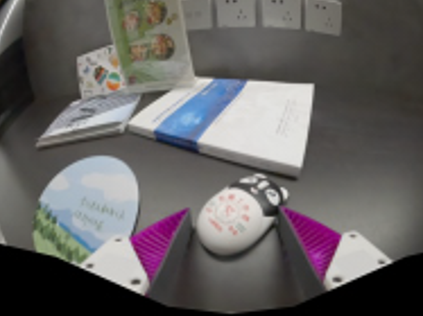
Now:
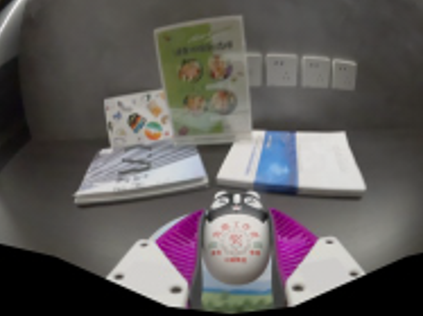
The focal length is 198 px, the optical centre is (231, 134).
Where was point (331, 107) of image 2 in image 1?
[307, 54]
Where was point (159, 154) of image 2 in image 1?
[107, 103]
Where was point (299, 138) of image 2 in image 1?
[248, 87]
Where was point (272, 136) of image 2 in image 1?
[218, 84]
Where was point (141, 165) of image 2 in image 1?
[88, 113]
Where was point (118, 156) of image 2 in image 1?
[80, 106]
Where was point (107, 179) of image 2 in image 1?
[61, 126]
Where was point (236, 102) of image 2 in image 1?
[174, 46]
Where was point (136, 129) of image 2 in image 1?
[100, 81]
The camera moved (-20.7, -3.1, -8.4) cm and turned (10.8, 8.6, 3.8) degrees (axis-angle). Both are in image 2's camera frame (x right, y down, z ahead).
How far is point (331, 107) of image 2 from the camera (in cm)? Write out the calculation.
Match in image 1: (307, 54)
Lens distortion: too large to triangulate
Depth by eye ≈ 55.7 cm
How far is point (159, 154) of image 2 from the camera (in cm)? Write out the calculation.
Match in image 1: (107, 103)
Lens distortion: too large to triangulate
Depth by eye ≈ 48.0 cm
